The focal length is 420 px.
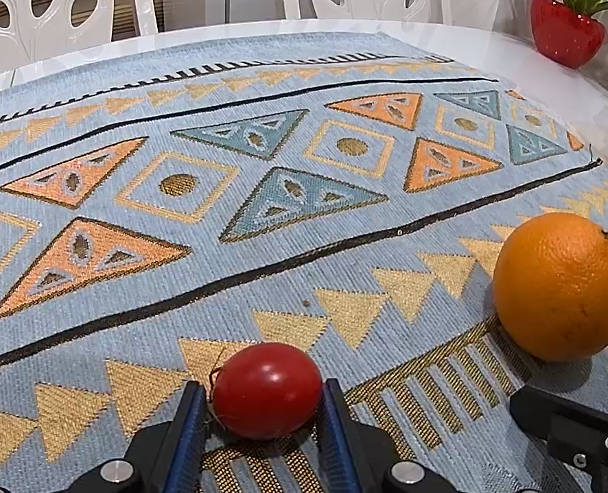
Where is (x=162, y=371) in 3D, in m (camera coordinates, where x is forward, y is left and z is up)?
(0.129, 0.046, -0.041)

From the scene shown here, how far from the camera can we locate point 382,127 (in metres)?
0.26

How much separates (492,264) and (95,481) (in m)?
0.18

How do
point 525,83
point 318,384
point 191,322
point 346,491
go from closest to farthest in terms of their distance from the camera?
1. point 346,491
2. point 318,384
3. point 191,322
4. point 525,83

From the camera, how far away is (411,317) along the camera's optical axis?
15.8 centimetres

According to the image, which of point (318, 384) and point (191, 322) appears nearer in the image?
point (318, 384)

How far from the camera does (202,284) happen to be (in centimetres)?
15.7

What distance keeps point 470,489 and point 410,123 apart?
0.22 m

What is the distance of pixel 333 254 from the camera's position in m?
0.18

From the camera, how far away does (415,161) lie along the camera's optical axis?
9.41 inches

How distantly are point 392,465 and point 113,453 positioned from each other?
82 mm

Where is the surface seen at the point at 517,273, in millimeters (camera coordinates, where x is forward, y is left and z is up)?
(138, -77, -8)

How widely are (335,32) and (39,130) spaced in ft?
1.19

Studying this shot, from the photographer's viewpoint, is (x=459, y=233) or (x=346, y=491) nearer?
(x=346, y=491)

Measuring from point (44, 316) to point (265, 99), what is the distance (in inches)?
7.54

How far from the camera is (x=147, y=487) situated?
0.222ft

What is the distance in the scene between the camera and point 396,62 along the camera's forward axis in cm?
34.9

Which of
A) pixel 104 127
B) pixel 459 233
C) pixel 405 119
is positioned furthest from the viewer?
pixel 405 119

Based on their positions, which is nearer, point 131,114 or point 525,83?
point 131,114

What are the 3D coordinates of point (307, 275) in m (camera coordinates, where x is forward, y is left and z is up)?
(0.166, -0.001, -0.011)

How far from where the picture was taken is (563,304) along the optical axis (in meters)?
0.12

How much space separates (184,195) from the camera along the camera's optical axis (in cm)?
19.1
